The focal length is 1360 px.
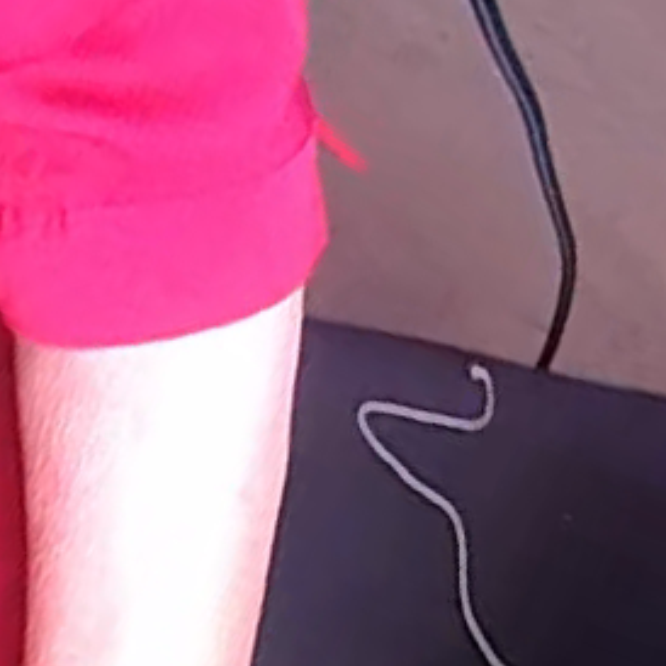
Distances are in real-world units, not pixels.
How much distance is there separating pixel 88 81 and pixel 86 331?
0.068 m

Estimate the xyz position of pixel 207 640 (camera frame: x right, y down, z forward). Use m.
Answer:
(-0.030, 0.076, 0.345)

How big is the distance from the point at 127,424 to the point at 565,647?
28.2cm

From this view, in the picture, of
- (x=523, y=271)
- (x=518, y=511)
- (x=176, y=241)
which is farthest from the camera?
(x=523, y=271)

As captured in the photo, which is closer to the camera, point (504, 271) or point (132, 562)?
point (132, 562)

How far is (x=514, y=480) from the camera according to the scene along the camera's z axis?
0.530 meters

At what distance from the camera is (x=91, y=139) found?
0.984 ft

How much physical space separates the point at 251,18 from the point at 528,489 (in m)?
0.280

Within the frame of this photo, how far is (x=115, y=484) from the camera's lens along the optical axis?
32.6 cm

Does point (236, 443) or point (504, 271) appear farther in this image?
point (504, 271)

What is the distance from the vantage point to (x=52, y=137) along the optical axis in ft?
0.995

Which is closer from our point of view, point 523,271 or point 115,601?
point 115,601

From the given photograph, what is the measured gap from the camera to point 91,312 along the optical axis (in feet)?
1.089

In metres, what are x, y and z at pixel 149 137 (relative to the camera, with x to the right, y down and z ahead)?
(-0.039, -0.042, 0.301)

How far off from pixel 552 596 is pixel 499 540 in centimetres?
3.6

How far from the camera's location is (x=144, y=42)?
0.293 m

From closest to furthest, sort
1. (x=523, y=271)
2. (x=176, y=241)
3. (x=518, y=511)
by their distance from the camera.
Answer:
1. (x=176, y=241)
2. (x=518, y=511)
3. (x=523, y=271)

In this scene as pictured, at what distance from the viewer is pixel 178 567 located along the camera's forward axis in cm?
33.6

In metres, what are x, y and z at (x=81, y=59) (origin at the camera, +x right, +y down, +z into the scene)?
(-0.051, -0.056, 0.289)

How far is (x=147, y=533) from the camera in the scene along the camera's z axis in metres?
0.330

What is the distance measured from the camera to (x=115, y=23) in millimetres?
287

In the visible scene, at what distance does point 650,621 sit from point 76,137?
1.128ft

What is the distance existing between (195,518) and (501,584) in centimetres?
23.0
